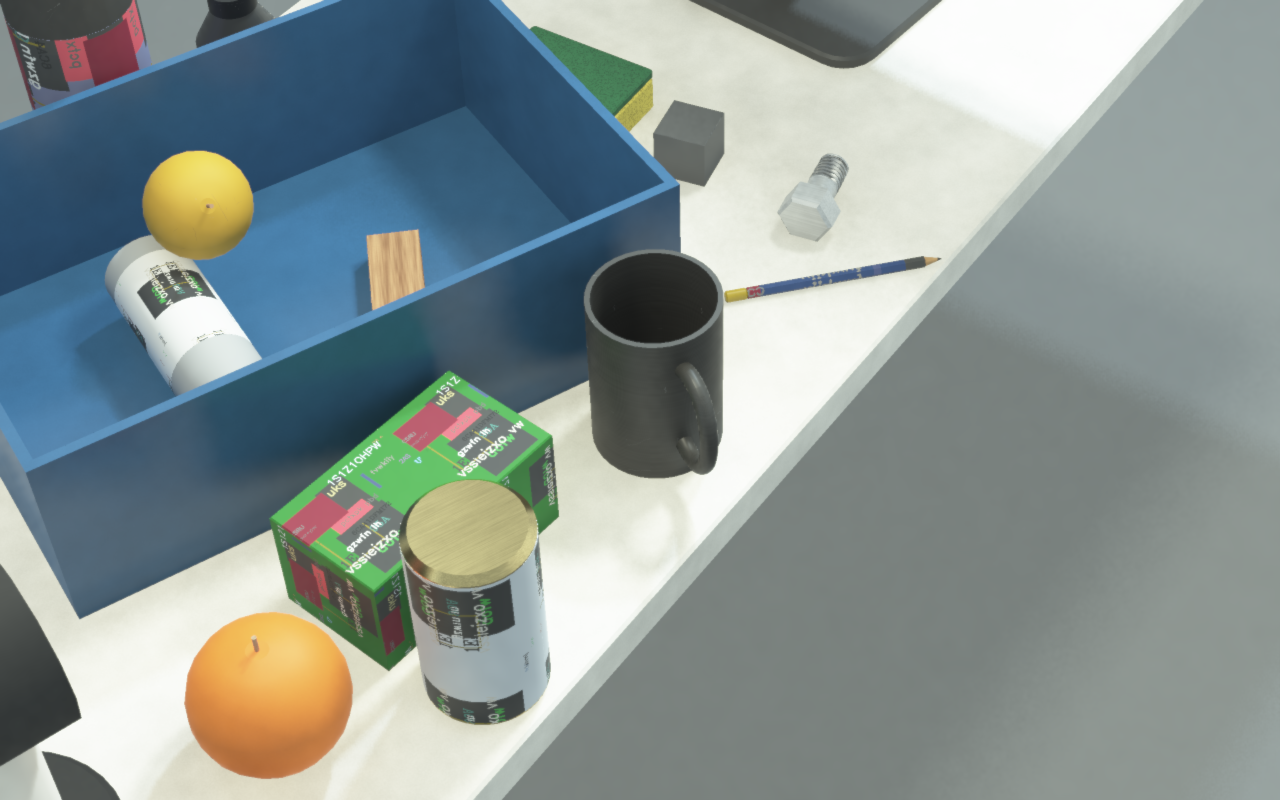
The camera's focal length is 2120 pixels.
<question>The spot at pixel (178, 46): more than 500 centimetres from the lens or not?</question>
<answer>No</answer>
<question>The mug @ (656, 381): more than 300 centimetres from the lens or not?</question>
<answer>No</answer>
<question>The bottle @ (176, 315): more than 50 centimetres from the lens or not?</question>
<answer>Yes</answer>
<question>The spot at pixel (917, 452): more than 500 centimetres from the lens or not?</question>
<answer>No</answer>
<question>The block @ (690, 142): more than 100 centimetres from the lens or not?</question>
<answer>Yes</answer>
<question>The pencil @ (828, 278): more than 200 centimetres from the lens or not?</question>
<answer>No</answer>
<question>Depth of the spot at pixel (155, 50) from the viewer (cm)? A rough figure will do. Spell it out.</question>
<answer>Two hundred seventy-four centimetres</answer>
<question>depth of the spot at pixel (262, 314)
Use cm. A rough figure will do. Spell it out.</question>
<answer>One hundred twenty-seven centimetres</answer>
